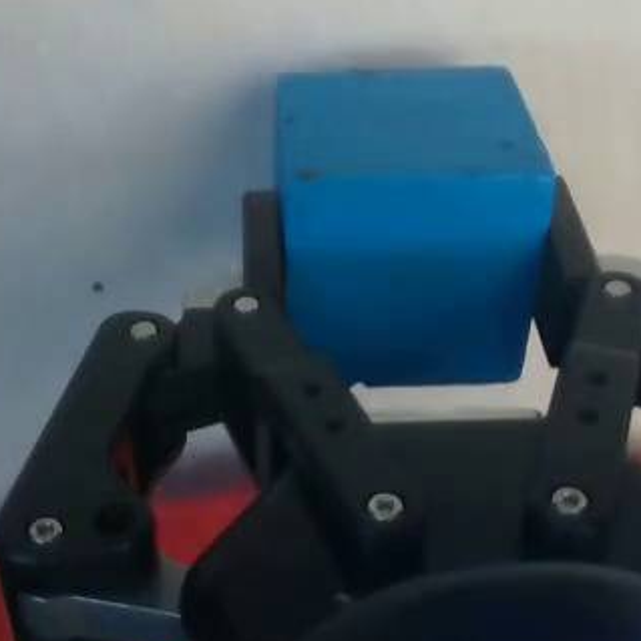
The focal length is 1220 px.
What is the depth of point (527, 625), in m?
0.115
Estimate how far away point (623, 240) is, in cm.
31.3
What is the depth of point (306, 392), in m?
0.158
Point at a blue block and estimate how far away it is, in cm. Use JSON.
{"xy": [459, 248], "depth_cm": 20.4}
